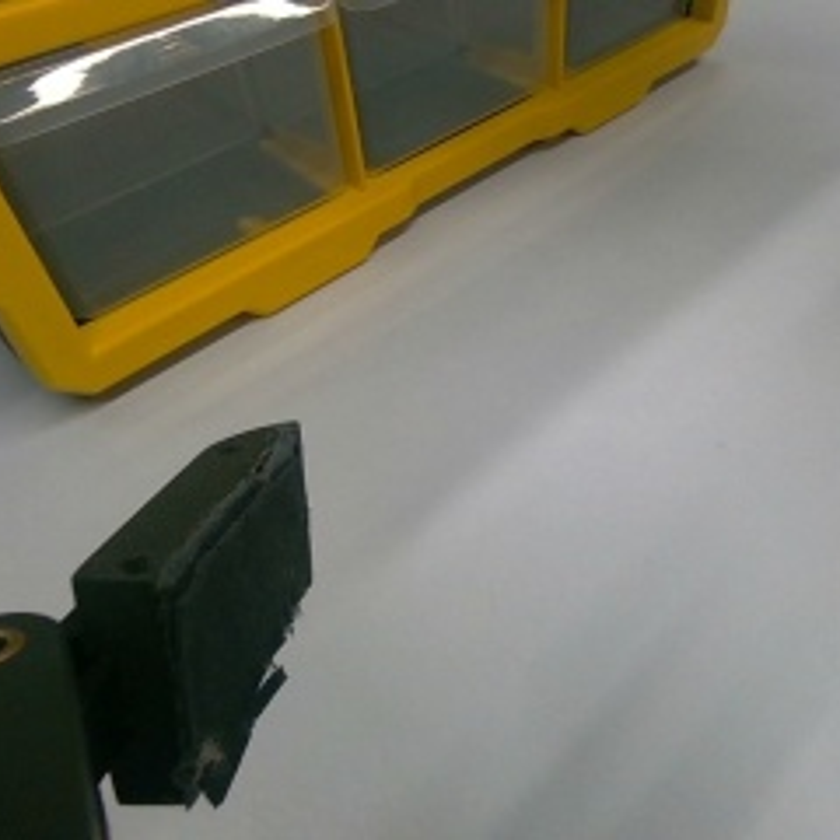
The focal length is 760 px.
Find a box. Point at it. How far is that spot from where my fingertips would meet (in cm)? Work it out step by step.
Where the fingertips would meet: at (582, 470), depth: about 11.4 cm
Box: at (155, 131), depth: about 23.6 cm
Forward = object depth - fingertip depth = 23.6 - 11.4 = 12.2 cm
Right of the fingertips: about -12.3 cm
Down from the fingertips: about -9.8 cm
Straight-line distance = sqrt(forward^2 + right^2 + down^2) = sqrt(12.2^2 + (-12.3)^2 + (-9.8)^2) = 19.9 cm
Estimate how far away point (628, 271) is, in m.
0.315
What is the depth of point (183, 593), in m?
0.068
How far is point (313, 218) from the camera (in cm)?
29.7
